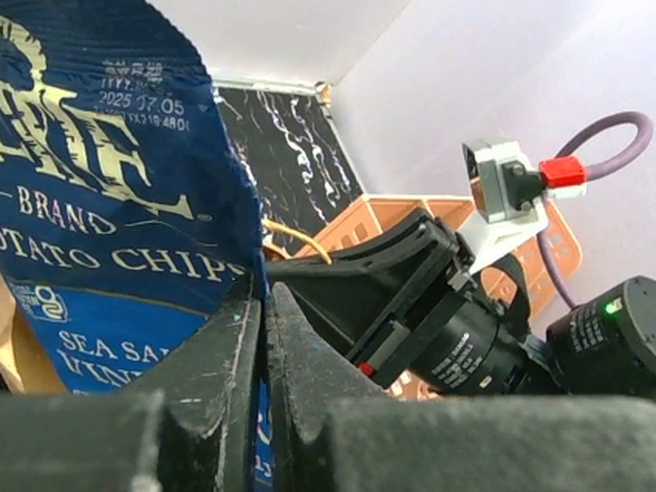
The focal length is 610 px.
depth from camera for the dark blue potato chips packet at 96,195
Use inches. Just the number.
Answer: 5.9
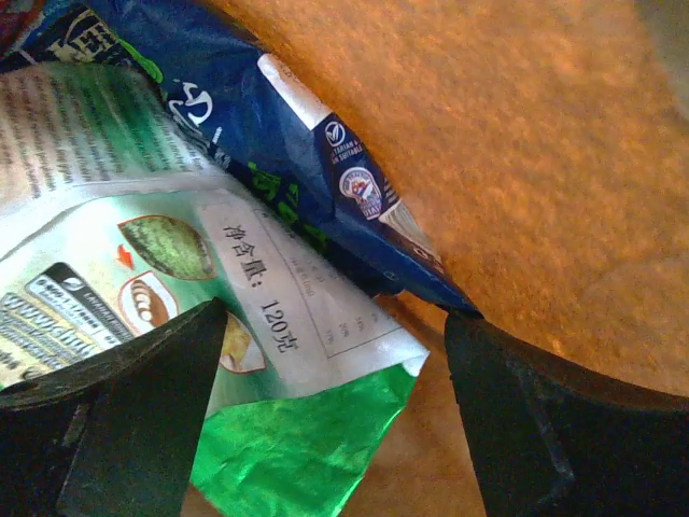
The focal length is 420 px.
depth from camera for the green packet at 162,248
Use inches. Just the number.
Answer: 5.8
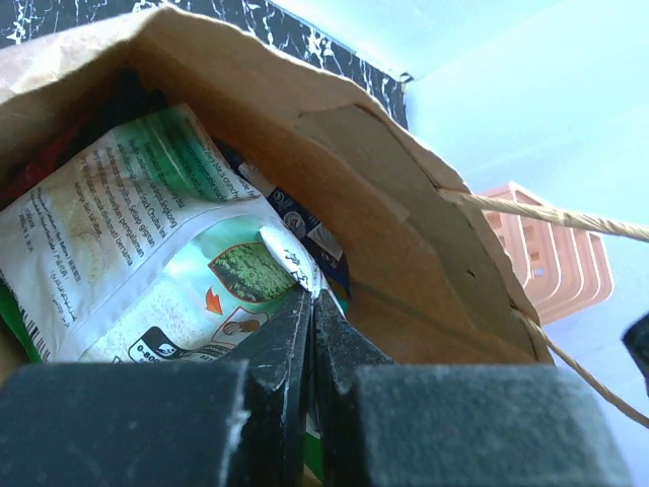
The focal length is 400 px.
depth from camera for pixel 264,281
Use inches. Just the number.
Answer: 5.4
